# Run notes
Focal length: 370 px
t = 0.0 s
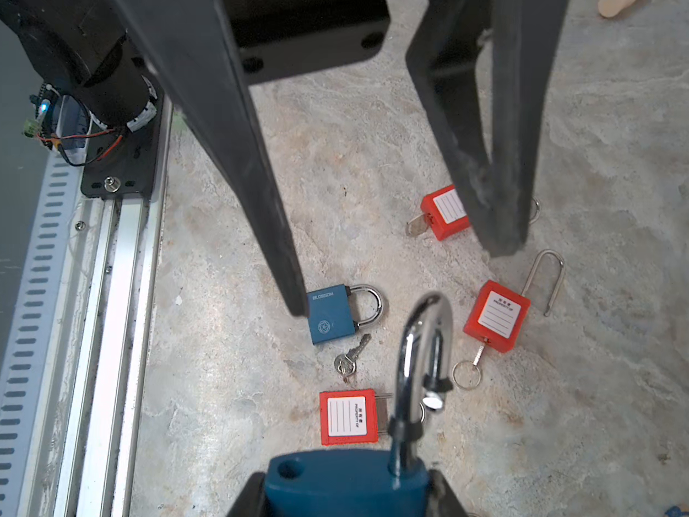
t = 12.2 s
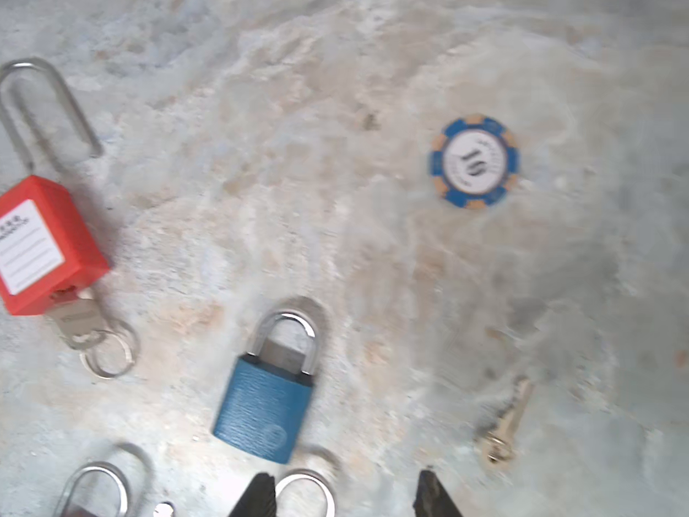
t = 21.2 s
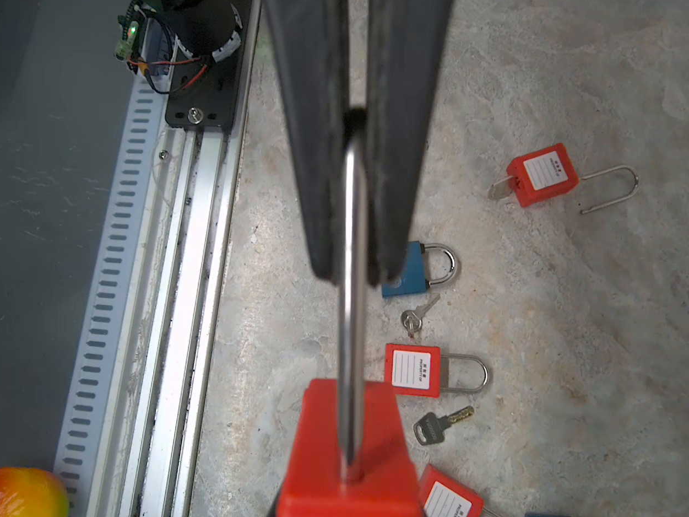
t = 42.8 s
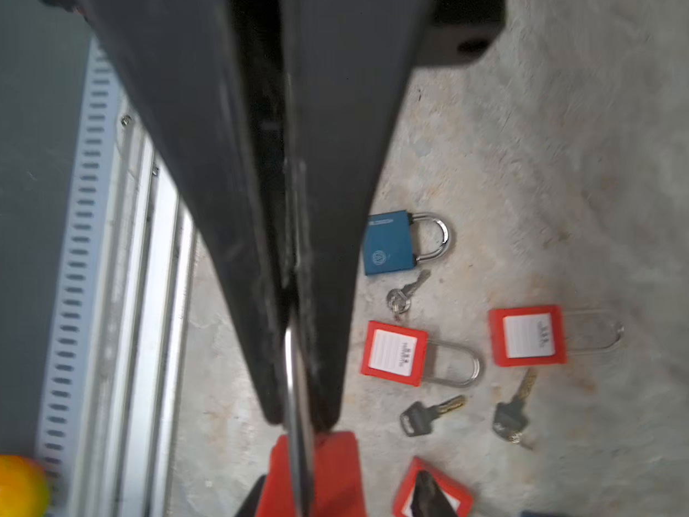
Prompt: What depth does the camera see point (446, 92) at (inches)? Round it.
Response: about 12 inches

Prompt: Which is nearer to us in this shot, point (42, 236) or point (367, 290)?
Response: point (367, 290)

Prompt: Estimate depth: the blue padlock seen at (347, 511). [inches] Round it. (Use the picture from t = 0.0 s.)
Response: about 3 inches

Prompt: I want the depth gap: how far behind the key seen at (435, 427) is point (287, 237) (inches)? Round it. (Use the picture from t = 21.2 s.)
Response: about 2 inches

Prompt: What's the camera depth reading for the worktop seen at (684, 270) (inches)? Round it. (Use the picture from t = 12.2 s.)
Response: about 7 inches

